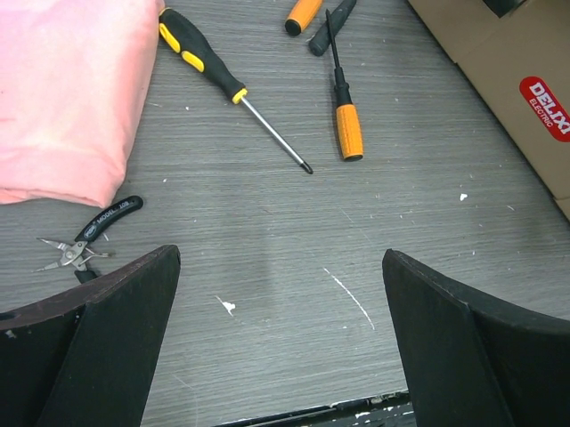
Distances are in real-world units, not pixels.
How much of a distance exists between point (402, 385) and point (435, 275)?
280 mm

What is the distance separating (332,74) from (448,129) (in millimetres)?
147

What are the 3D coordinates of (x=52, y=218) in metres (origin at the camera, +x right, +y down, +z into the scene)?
(-0.194, 0.003, 0.288)

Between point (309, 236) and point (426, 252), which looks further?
point (426, 252)

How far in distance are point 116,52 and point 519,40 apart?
1.181ft

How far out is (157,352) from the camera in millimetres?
126

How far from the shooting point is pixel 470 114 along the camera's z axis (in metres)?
0.403

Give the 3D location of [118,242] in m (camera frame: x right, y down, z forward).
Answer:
(-0.143, 0.023, 0.298)

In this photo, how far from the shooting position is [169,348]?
296 mm

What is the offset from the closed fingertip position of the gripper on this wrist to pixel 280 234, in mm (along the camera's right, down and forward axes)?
(-3, 1, 182)

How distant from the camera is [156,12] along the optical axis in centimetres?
29.9

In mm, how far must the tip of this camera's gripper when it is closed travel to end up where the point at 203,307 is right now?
184

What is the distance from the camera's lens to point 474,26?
1.142 ft

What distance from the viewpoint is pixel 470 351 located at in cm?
8.1

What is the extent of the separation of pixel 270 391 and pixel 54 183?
0.810 ft

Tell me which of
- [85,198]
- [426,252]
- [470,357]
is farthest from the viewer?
[426,252]

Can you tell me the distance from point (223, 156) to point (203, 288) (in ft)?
0.404

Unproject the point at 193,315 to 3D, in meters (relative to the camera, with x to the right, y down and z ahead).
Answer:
(-0.080, 0.088, 0.304)

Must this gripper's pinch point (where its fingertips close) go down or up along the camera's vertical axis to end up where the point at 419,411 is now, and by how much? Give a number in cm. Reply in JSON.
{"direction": "down", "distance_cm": 4.6}

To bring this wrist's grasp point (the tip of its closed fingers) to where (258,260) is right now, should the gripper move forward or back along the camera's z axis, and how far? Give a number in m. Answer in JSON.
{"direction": "forward", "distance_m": 0.174}

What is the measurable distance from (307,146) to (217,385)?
23.7cm

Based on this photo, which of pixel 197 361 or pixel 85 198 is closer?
pixel 85 198

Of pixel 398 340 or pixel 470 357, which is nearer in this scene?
pixel 470 357

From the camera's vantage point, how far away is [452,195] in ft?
1.256

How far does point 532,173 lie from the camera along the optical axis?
1.354 feet

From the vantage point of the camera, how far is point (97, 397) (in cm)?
8.5

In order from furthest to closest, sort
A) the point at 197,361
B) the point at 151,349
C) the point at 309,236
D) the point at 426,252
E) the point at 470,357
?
the point at 426,252, the point at 309,236, the point at 197,361, the point at 151,349, the point at 470,357
